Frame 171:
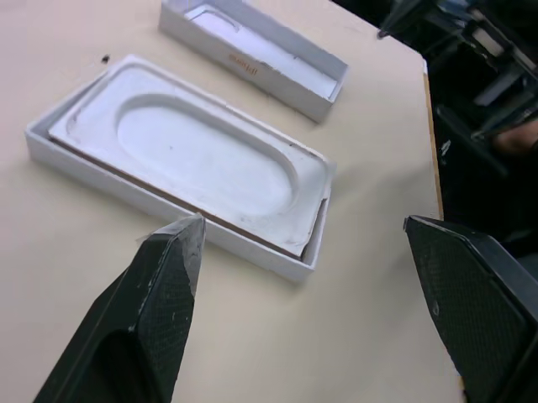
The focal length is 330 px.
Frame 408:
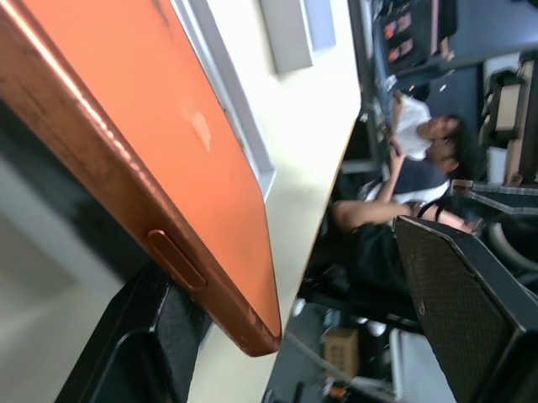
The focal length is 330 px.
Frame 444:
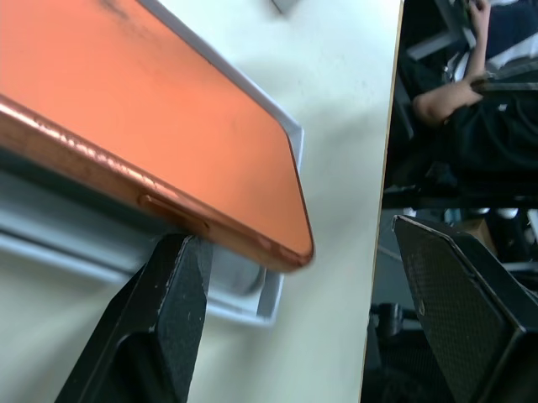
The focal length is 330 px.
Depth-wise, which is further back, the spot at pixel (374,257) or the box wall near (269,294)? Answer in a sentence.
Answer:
In this photo, of the spot at pixel (374,257) and the box wall near (269,294), the more distant one is the spot at pixel (374,257).
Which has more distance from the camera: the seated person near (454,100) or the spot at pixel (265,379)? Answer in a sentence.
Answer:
Measured from the camera, the farther of the spot at pixel (265,379) and the seated person near (454,100) is the seated person near (454,100).
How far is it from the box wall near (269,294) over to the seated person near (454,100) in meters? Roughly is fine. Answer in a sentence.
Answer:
In the real scene, the box wall near (269,294) and the seated person near (454,100) are separated by 0.88 m, point to point.
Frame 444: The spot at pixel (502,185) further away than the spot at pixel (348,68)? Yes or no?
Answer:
yes
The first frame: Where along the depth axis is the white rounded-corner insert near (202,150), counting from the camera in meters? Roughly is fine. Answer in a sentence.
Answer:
The photo places the white rounded-corner insert near (202,150) at a depth of 0.20 m.
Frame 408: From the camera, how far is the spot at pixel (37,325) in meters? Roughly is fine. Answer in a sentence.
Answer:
Measured from the camera, the spot at pixel (37,325) is 0.08 m away.
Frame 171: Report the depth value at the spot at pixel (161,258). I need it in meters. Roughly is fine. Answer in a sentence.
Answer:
Measured from the camera, the spot at pixel (161,258) is 0.07 m away.
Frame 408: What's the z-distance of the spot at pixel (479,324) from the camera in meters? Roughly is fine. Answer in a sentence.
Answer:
Relative to the camera, the spot at pixel (479,324) sits at a depth of 0.06 m.
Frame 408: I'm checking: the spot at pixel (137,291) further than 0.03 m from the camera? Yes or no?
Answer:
yes
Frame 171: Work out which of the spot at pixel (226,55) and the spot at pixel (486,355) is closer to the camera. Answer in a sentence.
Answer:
Measured from the camera, the closer of the spot at pixel (226,55) and the spot at pixel (486,355) is the spot at pixel (486,355).
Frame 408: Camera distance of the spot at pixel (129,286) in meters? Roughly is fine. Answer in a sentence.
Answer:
Looking through the camera, the spot at pixel (129,286) is about 0.07 m away.
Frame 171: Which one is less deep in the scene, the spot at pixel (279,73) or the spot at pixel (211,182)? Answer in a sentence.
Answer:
In the comparison between the spot at pixel (279,73) and the spot at pixel (211,182), the closer to the camera is the spot at pixel (211,182).
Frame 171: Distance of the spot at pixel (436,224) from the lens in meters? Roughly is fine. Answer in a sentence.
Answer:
In camera coordinates, the spot at pixel (436,224) has a depth of 0.09 m.
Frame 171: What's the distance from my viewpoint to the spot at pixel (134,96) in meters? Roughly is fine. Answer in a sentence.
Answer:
From where the picture was taken, the spot at pixel (134,96) is about 0.19 m away.
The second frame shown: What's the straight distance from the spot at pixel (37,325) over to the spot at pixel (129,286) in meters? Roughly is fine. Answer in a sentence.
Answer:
Measured in 3D, the distance from the spot at pixel (37,325) to the spot at pixel (129,286) is 0.04 m.
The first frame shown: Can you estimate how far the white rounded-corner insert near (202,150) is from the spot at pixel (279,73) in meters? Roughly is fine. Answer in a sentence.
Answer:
The direct distance between the spot at pixel (279,73) and the white rounded-corner insert near (202,150) works out to 0.12 m.
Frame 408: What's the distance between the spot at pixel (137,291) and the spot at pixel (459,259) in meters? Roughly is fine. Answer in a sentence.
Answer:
The distance of the spot at pixel (137,291) from the spot at pixel (459,259) is about 0.07 m.
